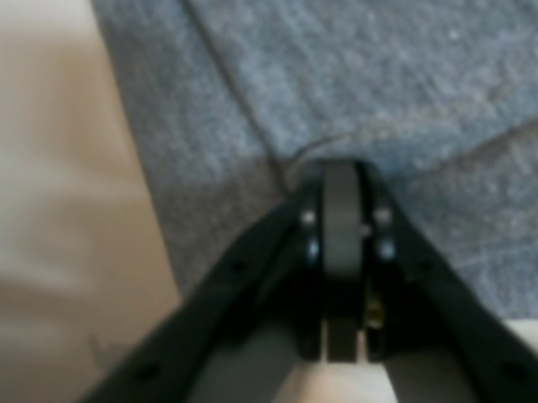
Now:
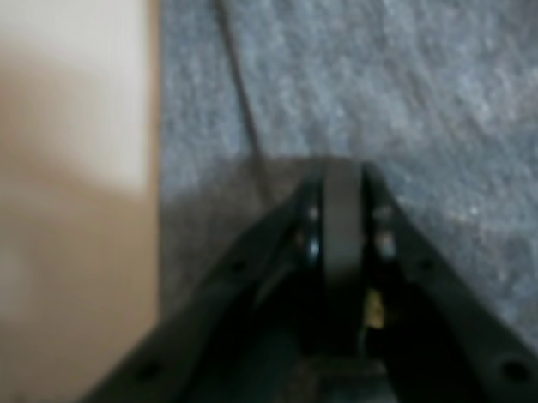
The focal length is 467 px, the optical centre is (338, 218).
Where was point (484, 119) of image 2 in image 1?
moved
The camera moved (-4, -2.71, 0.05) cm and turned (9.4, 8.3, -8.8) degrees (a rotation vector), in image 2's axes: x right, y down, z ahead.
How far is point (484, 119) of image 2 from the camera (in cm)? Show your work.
Match in image 1: it moved, so can't triangulate
Depth by eye ≈ 12.4 cm
